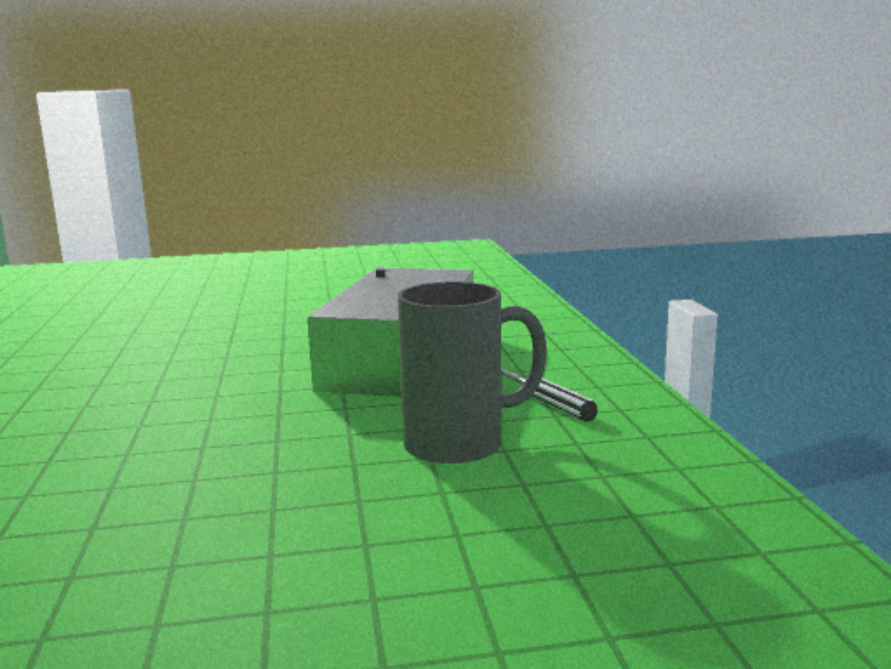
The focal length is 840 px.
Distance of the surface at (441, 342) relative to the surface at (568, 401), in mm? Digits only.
139
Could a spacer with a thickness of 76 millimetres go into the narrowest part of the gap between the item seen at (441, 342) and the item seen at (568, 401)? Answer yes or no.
No
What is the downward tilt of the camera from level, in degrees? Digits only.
17
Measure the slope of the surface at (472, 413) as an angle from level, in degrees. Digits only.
90
